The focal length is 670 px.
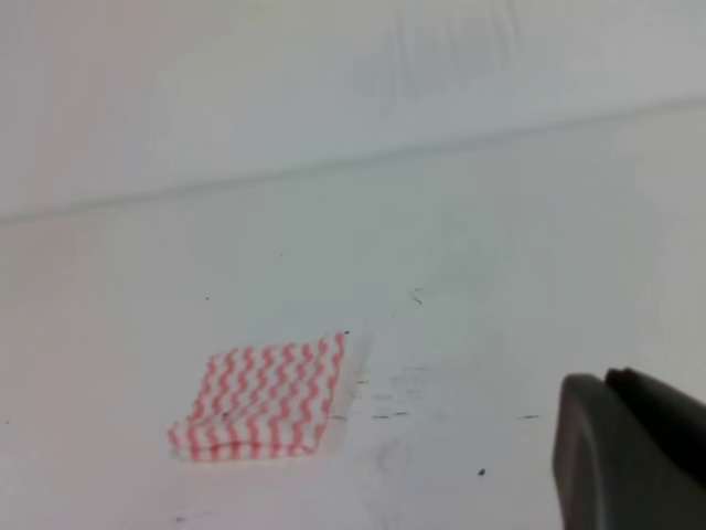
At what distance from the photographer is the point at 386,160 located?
0.78 m

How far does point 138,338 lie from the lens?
0.58 meters

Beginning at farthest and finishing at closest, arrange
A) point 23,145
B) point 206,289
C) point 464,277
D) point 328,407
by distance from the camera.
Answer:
point 23,145 > point 206,289 > point 464,277 > point 328,407

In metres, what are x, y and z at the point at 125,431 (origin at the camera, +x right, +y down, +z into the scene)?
(-0.149, 0.101, 0.468)

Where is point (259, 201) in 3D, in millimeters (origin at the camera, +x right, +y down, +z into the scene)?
(-94, -96, 773)

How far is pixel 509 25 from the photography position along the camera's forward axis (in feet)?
2.24

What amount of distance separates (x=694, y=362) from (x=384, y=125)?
463 mm

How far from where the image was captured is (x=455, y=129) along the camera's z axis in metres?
0.75

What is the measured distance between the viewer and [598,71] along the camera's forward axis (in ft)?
2.27

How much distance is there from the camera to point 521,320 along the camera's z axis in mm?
463

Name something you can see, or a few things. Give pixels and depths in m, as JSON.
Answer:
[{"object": "towel", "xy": [266, 399], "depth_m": 0.455}]

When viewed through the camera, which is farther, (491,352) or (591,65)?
(591,65)

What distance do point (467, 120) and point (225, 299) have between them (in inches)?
13.56

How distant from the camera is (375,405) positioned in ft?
1.39

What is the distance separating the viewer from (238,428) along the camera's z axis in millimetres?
435

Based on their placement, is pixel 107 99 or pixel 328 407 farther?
pixel 107 99

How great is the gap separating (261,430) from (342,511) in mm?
93

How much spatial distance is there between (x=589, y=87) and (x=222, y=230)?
0.41m
